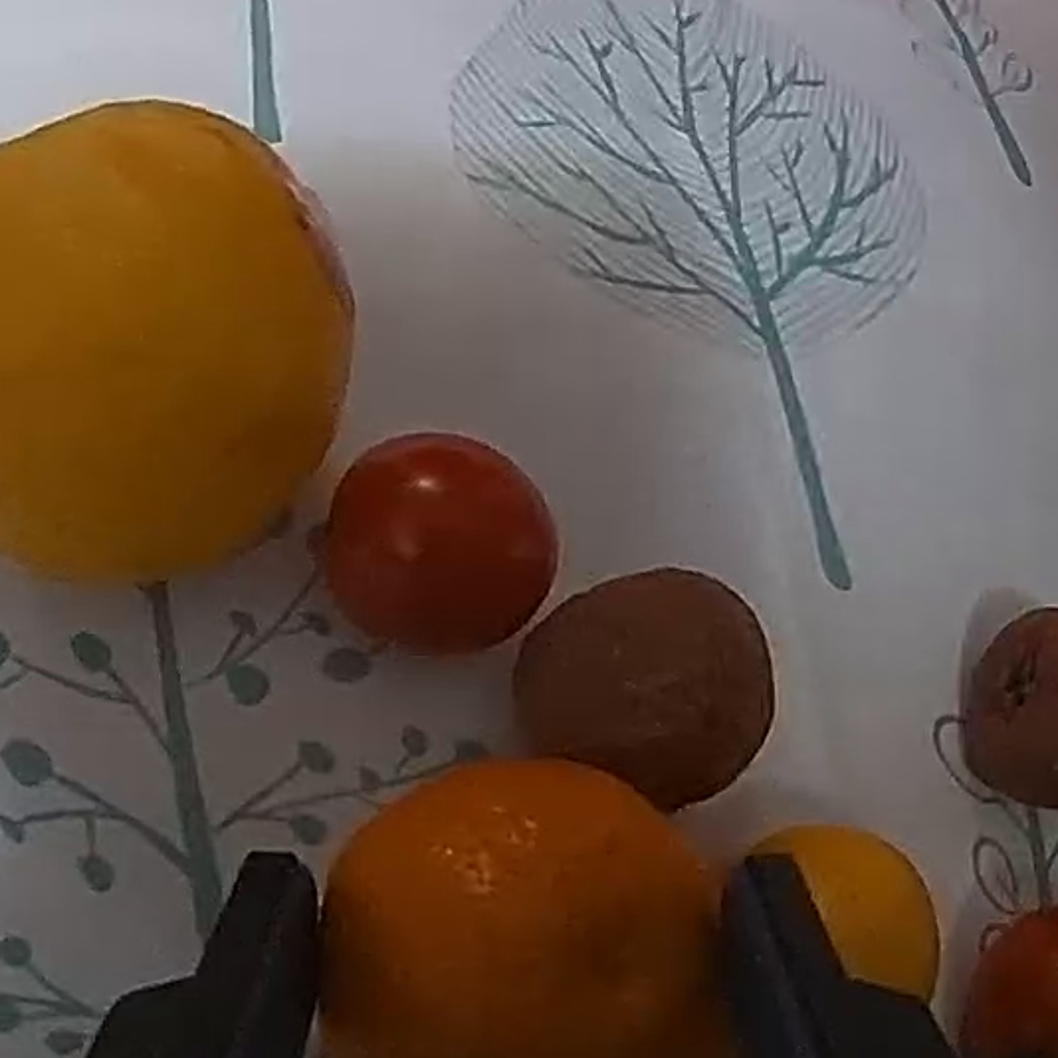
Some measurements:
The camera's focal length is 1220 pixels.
<question>Compute the depth of the brown fruit located at x=640, y=684 in camera coordinates. [centimetres] Answer in JSON.</question>
<answer>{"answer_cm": 13.6}</answer>
<question>need width of the small tomato
[centimetres] Answer in JSON.</question>
<answer>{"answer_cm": 2.9}</answer>
<question>Which one is closer to the lens, the large yellow-orange fruit located at x=115, y=335 or the small tomato, in this image? Answer in JSON.</question>
<answer>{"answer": "large yellow-orange fruit"}</answer>
<question>Can you measure the small tomato located at x=436, y=539 to the orange located at x=518, y=959 (centimetres)? Answer in JSON.</question>
<answer>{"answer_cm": 5.1}</answer>
<question>What is the distance between the brown fruit located at x=640, y=684 and the large yellow-orange fruit located at x=115, y=335, measured point to point (centimetres)? Answer in JSON.</question>
<answer>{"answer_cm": 6.8}</answer>
